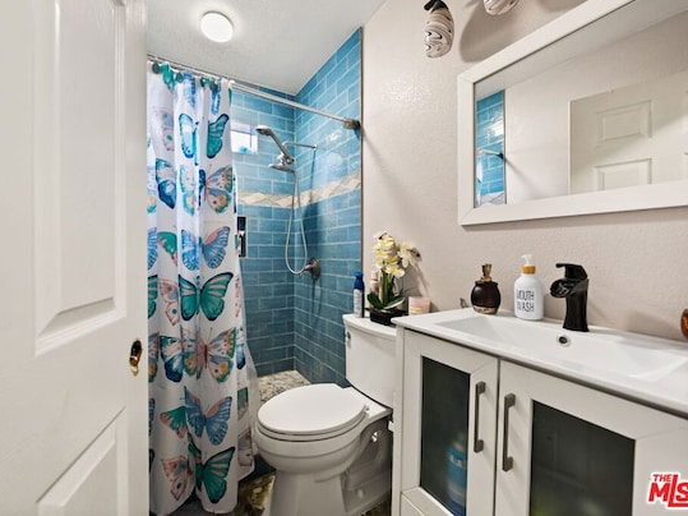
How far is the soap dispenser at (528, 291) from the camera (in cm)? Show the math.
Edge pixels: (528, 254), (528, 320)
True size ≈ 19.5 cm
Size in the image = 320 - 254 = 66 px
Focal length ≈ 310 px
Depth = focal length · true size / size in the image = 310 · 19.5 / 66 = 91.6 cm
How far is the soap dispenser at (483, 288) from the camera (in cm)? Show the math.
Edge pixels: (487, 263), (487, 314)
True size ≈ 16.8 cm
Size in the image = 314 - 263 = 51 px
Depth = focal length · true size / size in the image = 310 · 16.8 / 51 = 102.1 cm
